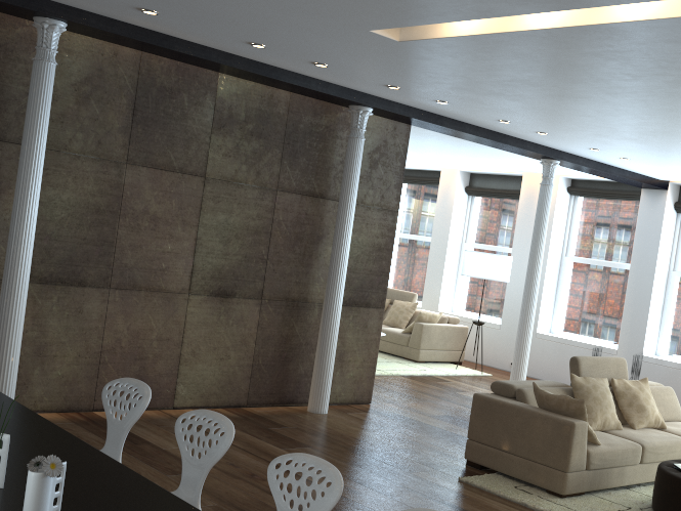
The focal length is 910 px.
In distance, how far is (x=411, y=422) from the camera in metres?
8.69

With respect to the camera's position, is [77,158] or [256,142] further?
[256,142]

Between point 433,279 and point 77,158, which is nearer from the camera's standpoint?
point 77,158

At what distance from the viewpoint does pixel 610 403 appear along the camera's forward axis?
7473mm

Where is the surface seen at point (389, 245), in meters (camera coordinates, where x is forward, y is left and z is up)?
(9.27, -0.50, 0.10)

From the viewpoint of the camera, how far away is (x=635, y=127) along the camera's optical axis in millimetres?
7849

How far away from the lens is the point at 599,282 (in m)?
12.8

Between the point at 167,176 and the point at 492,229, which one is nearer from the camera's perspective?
the point at 167,176

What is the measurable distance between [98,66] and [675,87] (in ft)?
14.0

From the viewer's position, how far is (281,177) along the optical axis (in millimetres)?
8336

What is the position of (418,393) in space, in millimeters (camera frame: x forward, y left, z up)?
(10410, -898, -1594)

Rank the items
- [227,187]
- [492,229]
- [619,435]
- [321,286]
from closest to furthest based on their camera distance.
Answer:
[619,435]
[227,187]
[321,286]
[492,229]

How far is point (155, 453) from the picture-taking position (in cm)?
642

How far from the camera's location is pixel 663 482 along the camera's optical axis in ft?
20.7

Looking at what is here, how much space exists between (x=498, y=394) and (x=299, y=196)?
2.65 metres

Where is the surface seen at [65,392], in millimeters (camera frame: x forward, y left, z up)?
(7259, 2144, -1074)

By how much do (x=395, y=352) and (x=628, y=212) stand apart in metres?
3.91

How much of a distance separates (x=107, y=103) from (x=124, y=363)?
2.08 m

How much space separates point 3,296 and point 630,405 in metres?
5.14

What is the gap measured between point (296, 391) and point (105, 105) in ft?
10.5

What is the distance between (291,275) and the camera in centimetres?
852

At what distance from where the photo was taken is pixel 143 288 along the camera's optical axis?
7.59 m

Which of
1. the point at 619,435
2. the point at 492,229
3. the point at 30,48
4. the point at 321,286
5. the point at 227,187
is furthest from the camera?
the point at 492,229
